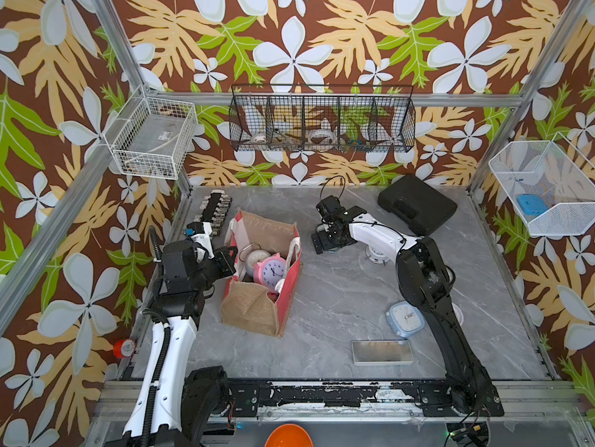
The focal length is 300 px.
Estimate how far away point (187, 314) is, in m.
0.531
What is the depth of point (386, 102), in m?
0.938
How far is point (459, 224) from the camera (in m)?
1.124
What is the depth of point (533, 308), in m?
0.927
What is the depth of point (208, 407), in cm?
60.4
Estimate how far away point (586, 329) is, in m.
0.732
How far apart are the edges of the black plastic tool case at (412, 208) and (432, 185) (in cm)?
14.7
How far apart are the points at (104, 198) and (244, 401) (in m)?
0.633
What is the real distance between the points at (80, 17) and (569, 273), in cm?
136.8
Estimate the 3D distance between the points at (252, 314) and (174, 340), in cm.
25.8
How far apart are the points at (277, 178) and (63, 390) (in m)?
0.884
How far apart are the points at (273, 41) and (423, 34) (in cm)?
40.9
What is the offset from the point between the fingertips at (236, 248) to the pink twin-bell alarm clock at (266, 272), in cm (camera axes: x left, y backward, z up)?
-7.3, -5.3, -7.4
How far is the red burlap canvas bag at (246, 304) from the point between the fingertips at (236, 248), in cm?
14.6
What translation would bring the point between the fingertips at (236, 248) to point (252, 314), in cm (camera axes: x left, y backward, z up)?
-5.6, 5.8, -15.7
